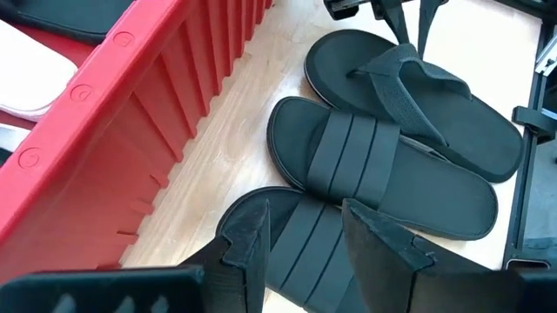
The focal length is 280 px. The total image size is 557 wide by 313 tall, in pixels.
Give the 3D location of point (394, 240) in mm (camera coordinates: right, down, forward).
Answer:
(29, 21, 71)

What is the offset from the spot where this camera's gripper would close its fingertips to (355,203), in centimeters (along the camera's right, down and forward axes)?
(1.6, -0.3, -0.9)

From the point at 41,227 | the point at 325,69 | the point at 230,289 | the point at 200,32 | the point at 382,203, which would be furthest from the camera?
the point at 325,69

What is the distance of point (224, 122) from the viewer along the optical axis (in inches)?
13.32

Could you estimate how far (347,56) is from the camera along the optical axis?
0.36 m

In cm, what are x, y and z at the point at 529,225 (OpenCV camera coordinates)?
(29.5, 7.9, 33.0)

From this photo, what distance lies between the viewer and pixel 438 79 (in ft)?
1.17

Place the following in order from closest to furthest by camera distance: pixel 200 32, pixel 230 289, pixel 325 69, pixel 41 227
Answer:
pixel 230 289 < pixel 41 227 < pixel 200 32 < pixel 325 69

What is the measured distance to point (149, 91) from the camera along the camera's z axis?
17.9 cm

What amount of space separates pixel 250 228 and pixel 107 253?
21.3 cm

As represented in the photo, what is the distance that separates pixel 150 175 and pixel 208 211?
3.14 inches

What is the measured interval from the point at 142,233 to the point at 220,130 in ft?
0.46

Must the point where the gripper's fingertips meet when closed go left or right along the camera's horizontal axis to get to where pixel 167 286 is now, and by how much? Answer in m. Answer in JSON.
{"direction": "left", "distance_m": 0.024}

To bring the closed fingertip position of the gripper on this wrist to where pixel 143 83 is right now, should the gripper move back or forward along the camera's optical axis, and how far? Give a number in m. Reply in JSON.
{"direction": "forward", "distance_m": 0.057}

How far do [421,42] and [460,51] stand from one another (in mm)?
157

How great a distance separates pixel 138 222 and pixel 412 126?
12.30 inches

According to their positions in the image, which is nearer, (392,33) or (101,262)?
(101,262)

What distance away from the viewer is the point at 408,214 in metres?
0.29

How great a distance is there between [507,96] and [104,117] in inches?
18.97

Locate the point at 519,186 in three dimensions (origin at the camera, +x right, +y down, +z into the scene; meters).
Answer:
(0.297, 0.034, 0.347)

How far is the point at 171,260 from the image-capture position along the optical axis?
0.28 meters

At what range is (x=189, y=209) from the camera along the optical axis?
30.2 cm

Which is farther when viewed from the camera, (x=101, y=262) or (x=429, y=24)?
(x=429, y=24)

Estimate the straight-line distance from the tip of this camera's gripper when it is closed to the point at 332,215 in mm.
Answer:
162

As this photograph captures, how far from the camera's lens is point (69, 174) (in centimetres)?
12.0

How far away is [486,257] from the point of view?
31.1cm

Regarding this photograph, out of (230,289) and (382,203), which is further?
(382,203)
